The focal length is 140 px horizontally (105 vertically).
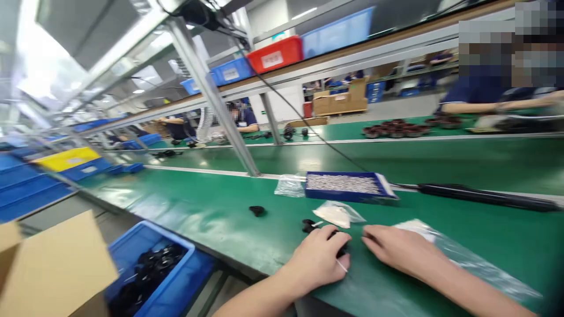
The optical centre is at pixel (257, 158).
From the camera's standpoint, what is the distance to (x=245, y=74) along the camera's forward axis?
15.92 inches

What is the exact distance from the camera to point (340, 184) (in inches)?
19.41

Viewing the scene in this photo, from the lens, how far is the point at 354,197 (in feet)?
1.45

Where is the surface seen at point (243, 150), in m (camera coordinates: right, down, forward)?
(-0.063, -0.049, 0.618)

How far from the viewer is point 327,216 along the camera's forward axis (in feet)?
1.31

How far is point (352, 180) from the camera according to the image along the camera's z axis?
497mm

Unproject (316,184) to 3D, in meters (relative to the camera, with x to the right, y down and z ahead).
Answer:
(0.218, 0.121, 0.515)

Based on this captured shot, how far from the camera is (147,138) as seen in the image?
2.15 meters

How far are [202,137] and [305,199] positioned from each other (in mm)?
1043

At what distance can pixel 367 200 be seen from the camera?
0.43m

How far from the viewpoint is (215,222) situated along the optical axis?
1.688 feet

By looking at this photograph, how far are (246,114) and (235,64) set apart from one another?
1.22m

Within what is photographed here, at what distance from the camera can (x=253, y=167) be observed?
2.262 feet

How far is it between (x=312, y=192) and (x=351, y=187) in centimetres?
13.1

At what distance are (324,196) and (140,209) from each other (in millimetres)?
849

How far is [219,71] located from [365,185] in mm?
677

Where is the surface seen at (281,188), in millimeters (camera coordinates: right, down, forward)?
(97, 156, 569)
